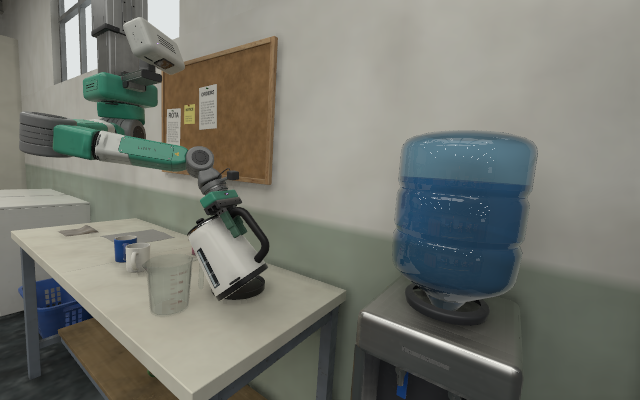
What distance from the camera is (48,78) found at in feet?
9.721

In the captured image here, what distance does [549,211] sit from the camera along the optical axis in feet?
2.233

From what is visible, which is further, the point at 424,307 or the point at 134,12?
the point at 134,12

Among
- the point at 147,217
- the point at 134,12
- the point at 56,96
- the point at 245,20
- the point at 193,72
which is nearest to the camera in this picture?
the point at 134,12

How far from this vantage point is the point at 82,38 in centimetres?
253.8

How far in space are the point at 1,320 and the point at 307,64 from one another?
9.565 feet

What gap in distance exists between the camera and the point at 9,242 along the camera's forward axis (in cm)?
209.5

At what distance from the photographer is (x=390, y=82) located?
2.899 ft

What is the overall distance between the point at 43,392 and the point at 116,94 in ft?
5.559

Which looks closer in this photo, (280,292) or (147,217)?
(280,292)

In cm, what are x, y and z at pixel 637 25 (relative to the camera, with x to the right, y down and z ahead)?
(66.3, -36.4, 58.1)

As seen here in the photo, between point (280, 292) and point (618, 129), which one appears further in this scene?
point (280, 292)

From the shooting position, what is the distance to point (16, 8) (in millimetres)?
3566

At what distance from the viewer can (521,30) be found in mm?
690

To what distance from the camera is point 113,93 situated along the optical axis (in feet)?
3.004

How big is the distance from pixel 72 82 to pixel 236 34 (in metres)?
2.297

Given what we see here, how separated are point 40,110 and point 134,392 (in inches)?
142.74

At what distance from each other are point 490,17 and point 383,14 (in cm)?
31.1

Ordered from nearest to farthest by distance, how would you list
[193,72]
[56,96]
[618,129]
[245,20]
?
[618,129] < [245,20] < [193,72] < [56,96]

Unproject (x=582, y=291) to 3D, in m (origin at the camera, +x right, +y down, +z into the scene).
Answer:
(0.617, 0.215, 0.655)

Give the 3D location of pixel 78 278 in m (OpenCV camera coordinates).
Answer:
(-0.844, 0.274, 0.973)

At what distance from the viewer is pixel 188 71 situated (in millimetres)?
1477

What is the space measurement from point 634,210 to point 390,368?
0.649m
